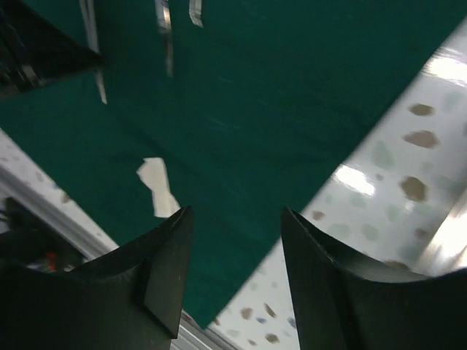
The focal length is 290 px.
After a horizontal mirror of the image, is the green drape at pixel (278, 87) found to the right or left of the tweezers at pixel (91, 41)?
left
If the tweezers at pixel (91, 41) were shoved to the right across the picture, would it head toward the middle or the edge?
the middle
